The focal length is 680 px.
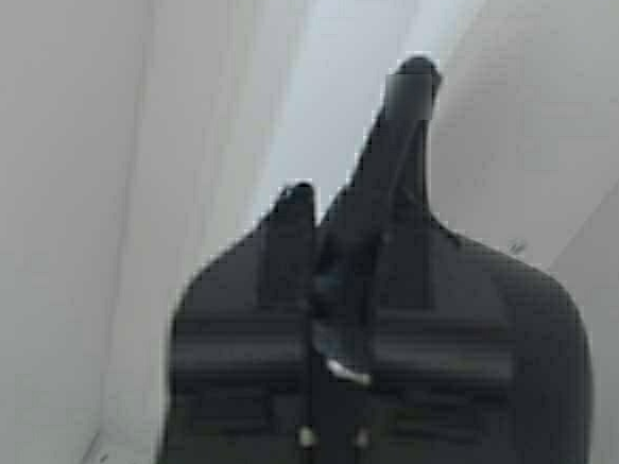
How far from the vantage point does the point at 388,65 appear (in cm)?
38.4

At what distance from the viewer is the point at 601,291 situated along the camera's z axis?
1.320 ft

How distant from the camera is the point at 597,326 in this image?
0.396 m

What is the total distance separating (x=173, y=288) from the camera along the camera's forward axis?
0.550 metres

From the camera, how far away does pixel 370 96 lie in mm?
398

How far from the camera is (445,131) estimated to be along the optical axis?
40.4 centimetres

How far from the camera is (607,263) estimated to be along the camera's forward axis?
1.319 ft
